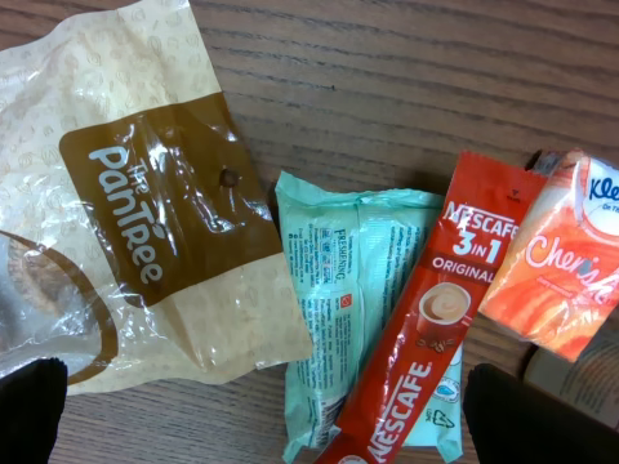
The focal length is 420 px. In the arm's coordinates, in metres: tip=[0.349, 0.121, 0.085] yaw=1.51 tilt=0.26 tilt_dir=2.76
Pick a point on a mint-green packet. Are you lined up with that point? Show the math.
Mint-green packet: at (355, 295)
Where the gripper would land: (252, 281)
Gap right in the picture ~ 0.040 m
Gap up in the picture ~ -0.004 m
Picture right, in the arm's axes = (cos(yaw), sin(yaw)) = (cos(1.51), sin(1.51)) = (0.061, 0.998)
Picture up, in the arm's axes = (-sin(yaw), cos(yaw)) = (-0.998, 0.061)
Move = gap right * picture right + gap up * picture up = 0.040 * (0.061, 0.998) + (-0.004) * (-0.998, 0.061) = (0.006, 0.040) m
Goal = tip + move = (0.349, 0.121) + (0.006, 0.040) = (0.355, 0.161) m
Length of the move = sqrt(0.006**2 + 0.040**2) = 0.040 m
Lined up (within 0.02 m)? 0.040 >= 0.02, so no
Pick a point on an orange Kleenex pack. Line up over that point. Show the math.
Orange Kleenex pack: at (580, 266)
Where the gripper would land: (252, 281)
Gap right in the picture ~ 0.131 m
Gap up in the picture ~ 0.008 m
Picture right, in the arm's axes = (cos(yaw), sin(yaw)) = (cos(1.51), sin(1.51)) = (0.061, 0.998)
Picture up, in the arm's axes = (-sin(yaw), cos(yaw)) = (-0.998, 0.061)
Move = gap right * picture right + gap up * picture up = 0.131 * (0.061, 0.998) + 0.008 * (-0.998, 0.061) = (0.000, 0.131) m
Goal = tip + move = (0.349, 0.121) + (0.000, 0.131) = (0.349, 0.252) m
Length of the move = sqrt(0.000**2 + 0.131**2) = 0.131 m
Lined up before the move (within 0.02 m)? 0.131 >= 0.02, so no
